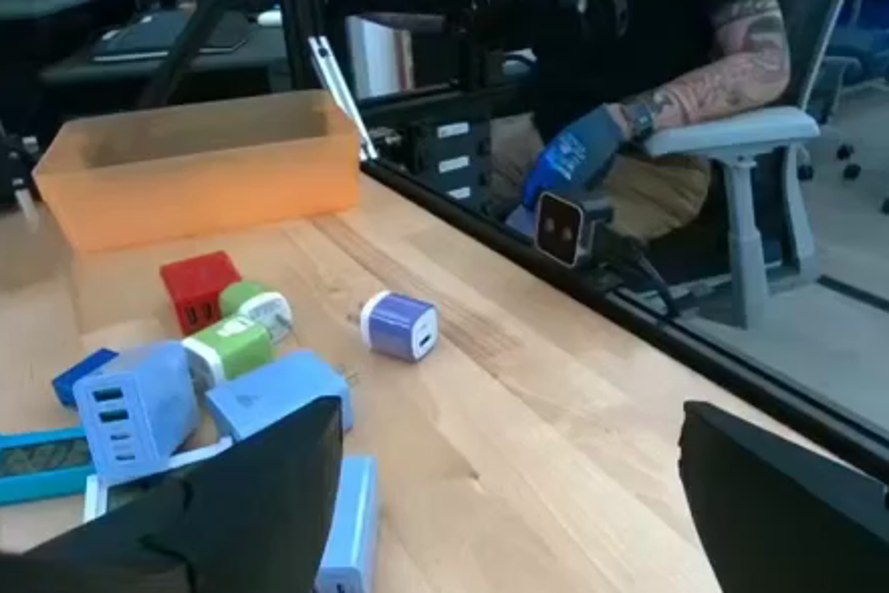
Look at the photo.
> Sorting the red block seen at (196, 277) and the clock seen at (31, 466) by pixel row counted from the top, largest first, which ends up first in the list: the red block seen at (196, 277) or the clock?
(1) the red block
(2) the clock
2
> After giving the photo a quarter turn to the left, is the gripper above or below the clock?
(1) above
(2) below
1
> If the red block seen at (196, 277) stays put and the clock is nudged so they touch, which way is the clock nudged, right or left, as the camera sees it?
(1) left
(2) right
2
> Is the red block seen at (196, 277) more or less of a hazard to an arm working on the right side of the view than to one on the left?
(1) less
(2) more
1
